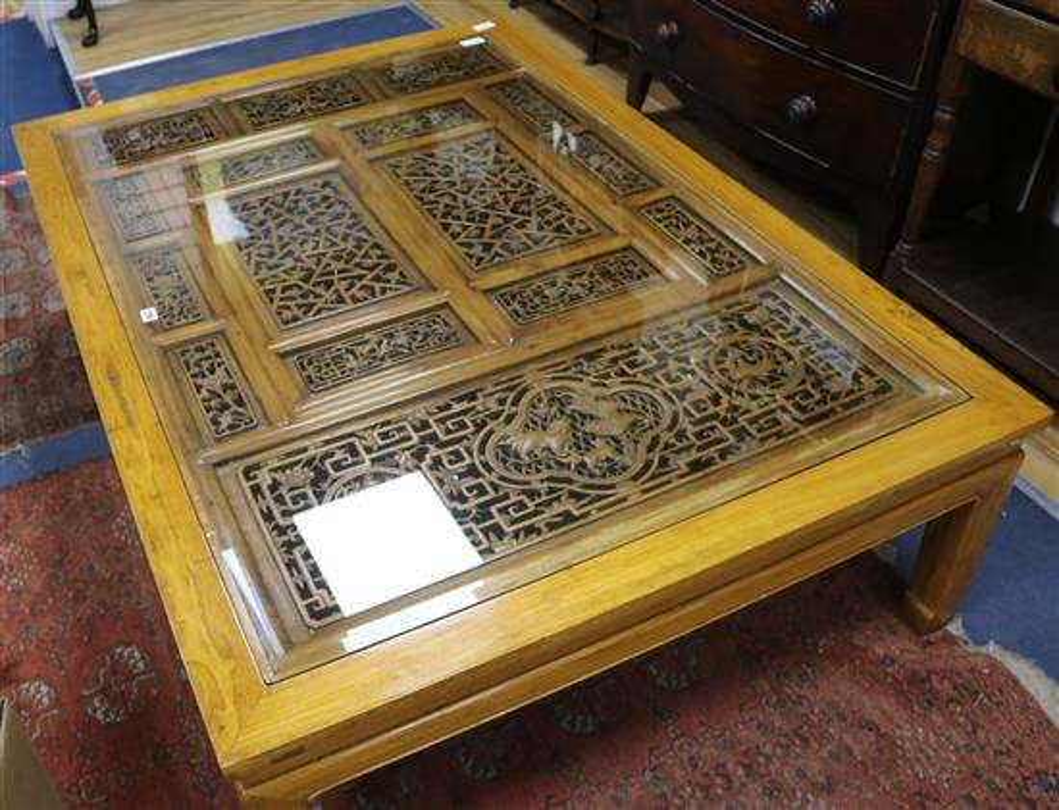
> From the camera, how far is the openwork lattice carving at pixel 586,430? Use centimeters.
In camera coordinates, the openwork lattice carving at pixel 586,430 has a depth of 183 cm.
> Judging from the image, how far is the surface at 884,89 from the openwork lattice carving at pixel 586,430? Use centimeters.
The direct distance between the surface at 884,89 and the openwork lattice carving at pixel 586,430 works out to 101 cm.
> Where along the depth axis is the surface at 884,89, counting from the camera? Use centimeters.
The surface at 884,89 lies at roughly 253 cm from the camera.
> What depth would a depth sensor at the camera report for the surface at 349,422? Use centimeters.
In camera coordinates, the surface at 349,422 has a depth of 185 cm.
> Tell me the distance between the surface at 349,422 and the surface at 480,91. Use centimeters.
The 3D distance between the surface at 349,422 and the surface at 480,91 comes to 82 cm.
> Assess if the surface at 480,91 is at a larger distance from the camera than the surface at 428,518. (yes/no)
yes
